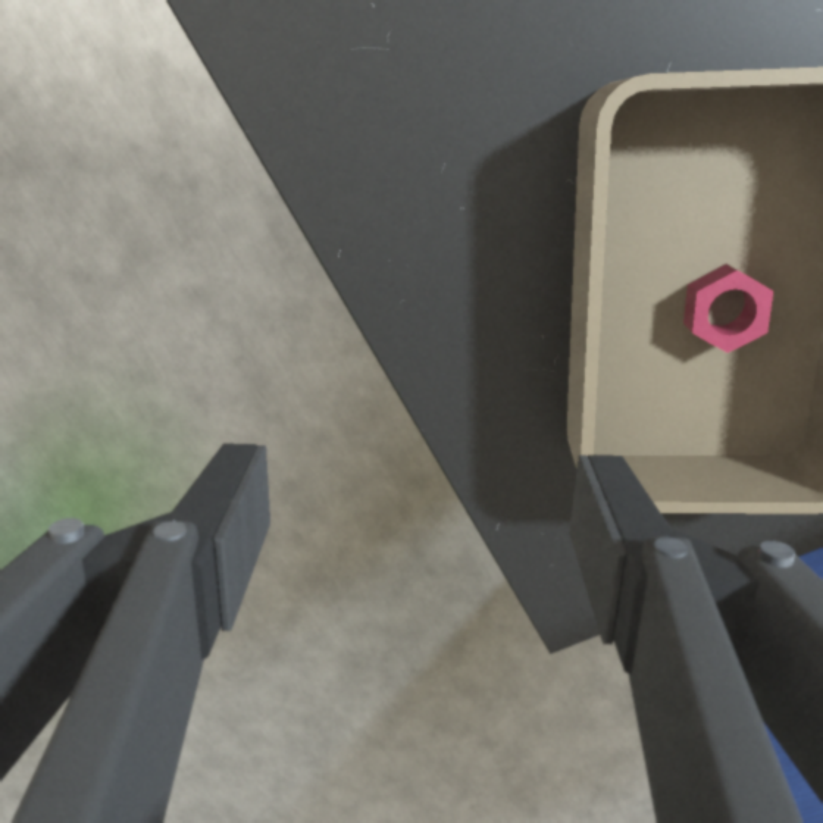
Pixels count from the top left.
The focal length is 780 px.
Relative to the end effector, the nut falls on the right.
Relative to the end effector, the bin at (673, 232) falls on the right.
Relative to the end effector, the spot at (519, 419) falls on the right.
Relative to the end effector, the spot at (595, 182) falls on the right.
Relative to the end effector, the spot at (632, 304) falls on the right.
